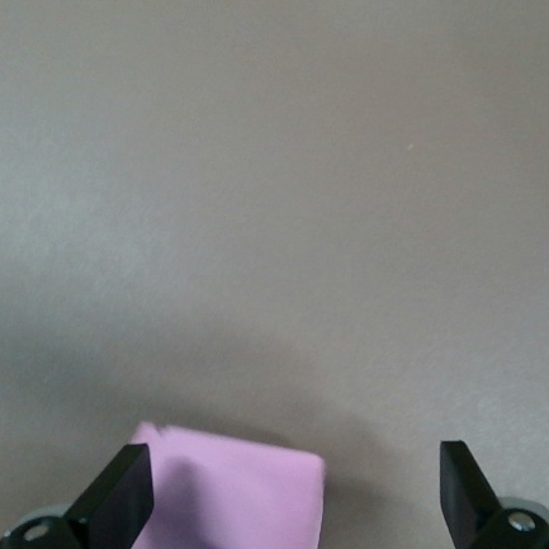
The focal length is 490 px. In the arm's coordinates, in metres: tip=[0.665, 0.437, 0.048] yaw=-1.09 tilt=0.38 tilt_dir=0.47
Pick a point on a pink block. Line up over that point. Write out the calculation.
Pink block: pixel (238, 502)
Where the gripper would land: (303, 439)
Error right in the picture ≈ -0.021 m
Error up in the picture ≈ -0.019 m
Picture right, in the arm's axes = (cos(yaw), sin(yaw)) = (cos(-1.09), sin(-1.09)) = (0.462, -0.887)
Picture up, in the arm's axes = (-sin(yaw), cos(yaw)) = (0.887, 0.462)
Move = error right * picture right + error up * picture up = -0.021 * (0.462, -0.887) + (-0.019) * (0.887, 0.462) = (-0.027, 0.010) m
Target = tip + move = (0.665, 0.437) + (-0.027, 0.010) = (0.638, 0.447) m
Distance to move = sqrt((-0.027)^2 + 0.010^2) = 0.029 m
Lined up before the move (within 0.02 m)? 0.029 >= 0.02, so no
